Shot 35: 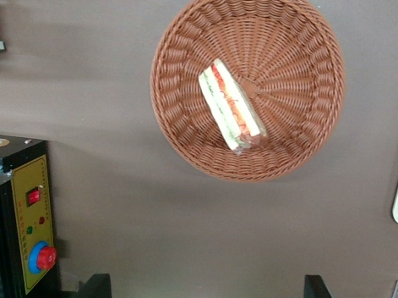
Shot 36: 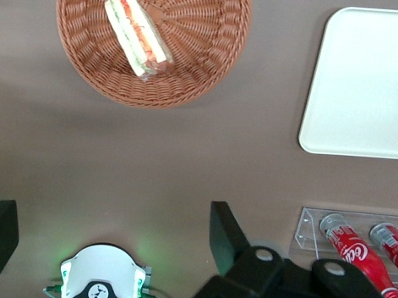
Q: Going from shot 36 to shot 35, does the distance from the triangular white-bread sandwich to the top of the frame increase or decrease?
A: increase
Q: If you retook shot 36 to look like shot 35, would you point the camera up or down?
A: up
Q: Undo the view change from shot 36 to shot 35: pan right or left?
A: right
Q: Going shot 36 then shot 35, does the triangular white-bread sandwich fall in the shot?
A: yes
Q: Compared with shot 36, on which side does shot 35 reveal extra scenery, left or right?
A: left
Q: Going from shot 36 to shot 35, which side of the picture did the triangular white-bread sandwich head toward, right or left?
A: right
